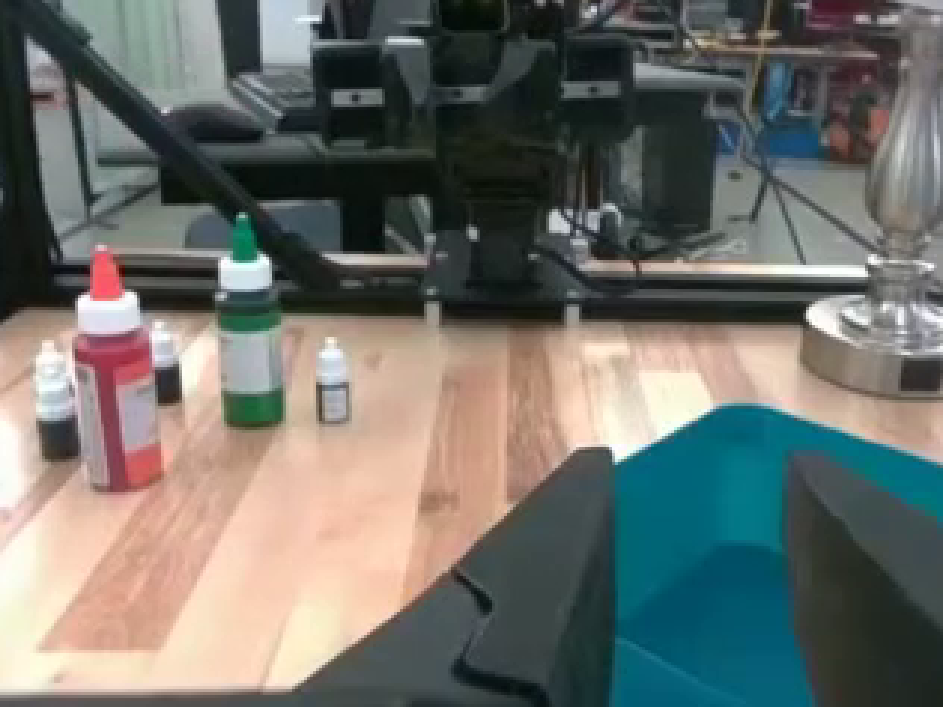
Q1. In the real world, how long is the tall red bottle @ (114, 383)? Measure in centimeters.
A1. Looks like 12.1 cm.

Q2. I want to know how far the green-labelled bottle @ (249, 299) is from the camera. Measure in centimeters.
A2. Depth: 53.4 cm.

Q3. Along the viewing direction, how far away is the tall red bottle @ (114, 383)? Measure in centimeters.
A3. 46.2 cm, roughly.

